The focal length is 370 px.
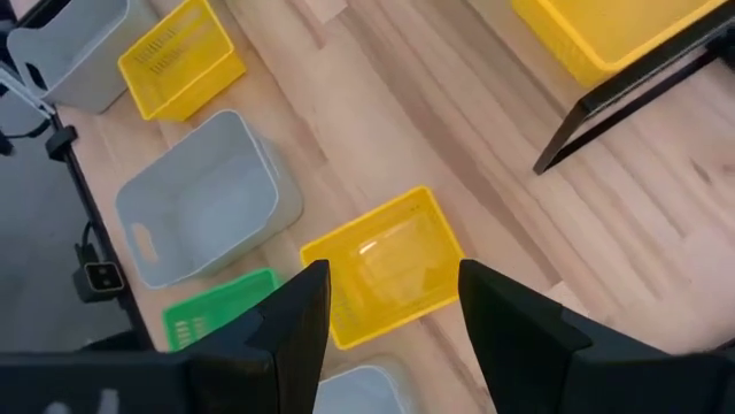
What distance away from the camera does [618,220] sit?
371 mm

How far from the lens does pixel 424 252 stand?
413 mm

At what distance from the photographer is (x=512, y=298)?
7.8cm

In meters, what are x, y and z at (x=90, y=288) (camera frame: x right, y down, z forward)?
(-0.349, 0.100, 0.469)

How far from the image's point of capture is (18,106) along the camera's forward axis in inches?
25.28

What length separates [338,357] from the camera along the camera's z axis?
0.428 meters

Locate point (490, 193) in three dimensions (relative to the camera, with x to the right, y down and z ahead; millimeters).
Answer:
(140, -17, 408)

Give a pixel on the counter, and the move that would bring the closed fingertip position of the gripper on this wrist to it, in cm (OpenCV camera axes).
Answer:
(505, 219), offset (14.3, -0.8, 29.1)

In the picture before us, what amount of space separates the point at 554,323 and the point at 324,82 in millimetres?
462

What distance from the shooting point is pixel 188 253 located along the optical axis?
50.0cm

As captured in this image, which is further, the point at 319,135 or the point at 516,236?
the point at 319,135

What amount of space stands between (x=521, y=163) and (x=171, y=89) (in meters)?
0.492

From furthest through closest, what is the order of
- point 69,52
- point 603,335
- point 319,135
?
1. point 69,52
2. point 319,135
3. point 603,335

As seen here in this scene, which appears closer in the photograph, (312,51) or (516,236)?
(516,236)

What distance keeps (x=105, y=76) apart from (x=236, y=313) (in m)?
0.393

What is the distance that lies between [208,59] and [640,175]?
56.0 centimetres

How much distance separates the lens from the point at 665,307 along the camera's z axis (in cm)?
35.1

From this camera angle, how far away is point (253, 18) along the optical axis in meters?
0.526
